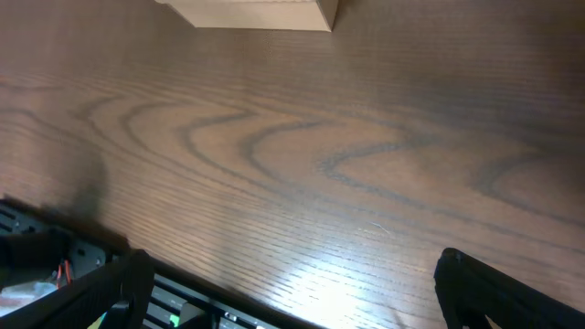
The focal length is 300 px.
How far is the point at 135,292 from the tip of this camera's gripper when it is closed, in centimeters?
4.7

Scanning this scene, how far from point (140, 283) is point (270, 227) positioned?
9.02 inches

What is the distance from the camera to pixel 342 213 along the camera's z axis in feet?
0.959

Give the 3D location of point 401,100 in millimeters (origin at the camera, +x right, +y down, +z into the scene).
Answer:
(108, -61, 286)

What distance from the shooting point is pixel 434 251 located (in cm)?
25.9

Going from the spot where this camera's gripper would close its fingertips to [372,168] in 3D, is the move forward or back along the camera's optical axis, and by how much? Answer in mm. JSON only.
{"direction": "forward", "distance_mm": 193}

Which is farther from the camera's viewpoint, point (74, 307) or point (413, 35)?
point (413, 35)

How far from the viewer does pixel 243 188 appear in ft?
1.102

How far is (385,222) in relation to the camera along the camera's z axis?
0.907 ft

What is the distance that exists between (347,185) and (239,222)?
12.7cm

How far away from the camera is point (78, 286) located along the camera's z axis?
0.233ft

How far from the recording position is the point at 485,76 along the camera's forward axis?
262mm

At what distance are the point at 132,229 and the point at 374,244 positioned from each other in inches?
12.03

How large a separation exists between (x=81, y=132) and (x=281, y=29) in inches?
13.50

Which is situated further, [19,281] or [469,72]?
[19,281]

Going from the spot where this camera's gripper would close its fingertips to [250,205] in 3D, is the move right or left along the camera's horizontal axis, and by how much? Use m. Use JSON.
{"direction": "left", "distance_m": 0.043}

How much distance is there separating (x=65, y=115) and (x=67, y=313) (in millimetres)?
521

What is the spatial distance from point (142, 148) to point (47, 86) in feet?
0.841

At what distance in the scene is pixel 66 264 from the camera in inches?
14.96

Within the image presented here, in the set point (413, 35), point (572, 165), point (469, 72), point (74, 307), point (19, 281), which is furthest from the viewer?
point (19, 281)

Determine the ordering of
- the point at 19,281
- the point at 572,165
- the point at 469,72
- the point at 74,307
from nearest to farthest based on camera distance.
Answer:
the point at 74,307, the point at 572,165, the point at 469,72, the point at 19,281

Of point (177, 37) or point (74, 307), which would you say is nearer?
point (74, 307)

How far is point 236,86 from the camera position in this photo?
1.174ft

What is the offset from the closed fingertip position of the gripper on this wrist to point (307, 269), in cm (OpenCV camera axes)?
(1.8, 7.2, 20.3)

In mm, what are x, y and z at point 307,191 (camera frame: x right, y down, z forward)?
(18, 29, 308)

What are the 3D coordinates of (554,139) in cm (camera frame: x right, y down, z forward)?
(21.5, -1.9, 23.9)

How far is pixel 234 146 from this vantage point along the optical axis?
0.348 meters
